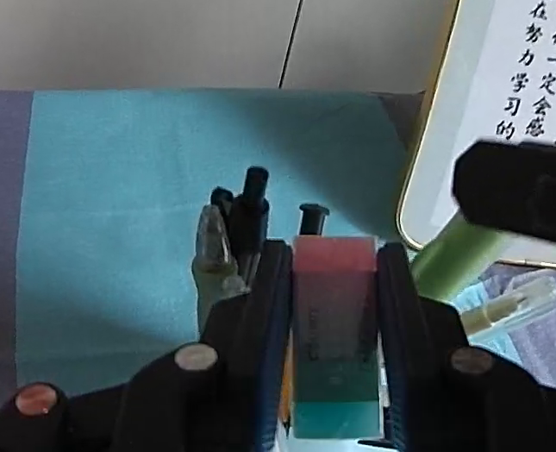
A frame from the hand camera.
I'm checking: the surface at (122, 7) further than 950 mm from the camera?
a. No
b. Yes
a

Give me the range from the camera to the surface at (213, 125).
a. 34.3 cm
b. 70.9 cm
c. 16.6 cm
a

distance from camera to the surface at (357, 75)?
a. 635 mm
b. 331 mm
a

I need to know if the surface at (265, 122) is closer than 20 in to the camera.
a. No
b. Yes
b

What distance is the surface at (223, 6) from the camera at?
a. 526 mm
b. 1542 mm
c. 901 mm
a

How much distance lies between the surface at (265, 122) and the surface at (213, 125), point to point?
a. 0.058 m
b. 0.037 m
b

